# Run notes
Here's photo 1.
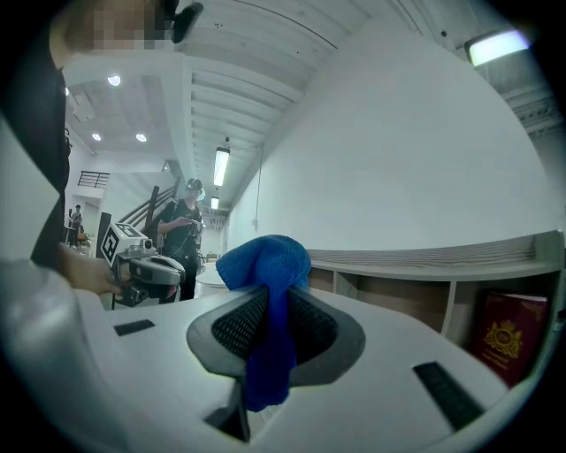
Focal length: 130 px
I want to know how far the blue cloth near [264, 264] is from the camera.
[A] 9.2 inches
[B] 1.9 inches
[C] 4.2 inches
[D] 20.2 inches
C
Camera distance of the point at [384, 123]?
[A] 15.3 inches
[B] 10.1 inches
A
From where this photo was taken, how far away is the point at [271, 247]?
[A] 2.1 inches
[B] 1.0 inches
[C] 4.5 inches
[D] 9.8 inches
C
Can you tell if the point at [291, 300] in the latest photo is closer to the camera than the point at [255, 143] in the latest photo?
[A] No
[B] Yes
B
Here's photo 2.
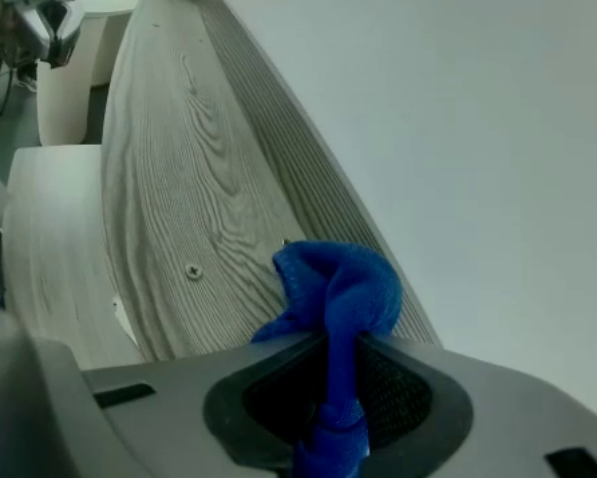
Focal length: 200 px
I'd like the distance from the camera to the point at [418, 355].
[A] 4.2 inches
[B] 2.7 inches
B
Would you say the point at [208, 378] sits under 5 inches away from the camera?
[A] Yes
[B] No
A
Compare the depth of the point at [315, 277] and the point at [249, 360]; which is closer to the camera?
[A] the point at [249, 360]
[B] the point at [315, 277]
A
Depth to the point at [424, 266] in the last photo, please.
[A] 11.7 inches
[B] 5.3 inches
B
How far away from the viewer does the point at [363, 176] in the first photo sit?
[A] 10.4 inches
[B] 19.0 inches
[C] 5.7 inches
B
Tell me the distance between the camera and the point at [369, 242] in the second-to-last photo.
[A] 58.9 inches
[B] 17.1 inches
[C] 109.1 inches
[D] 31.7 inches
B
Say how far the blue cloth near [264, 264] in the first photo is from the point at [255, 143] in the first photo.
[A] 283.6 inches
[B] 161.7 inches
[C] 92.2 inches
C
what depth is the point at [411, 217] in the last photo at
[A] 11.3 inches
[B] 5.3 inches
B
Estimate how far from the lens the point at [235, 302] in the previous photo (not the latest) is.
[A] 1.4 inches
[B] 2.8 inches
B
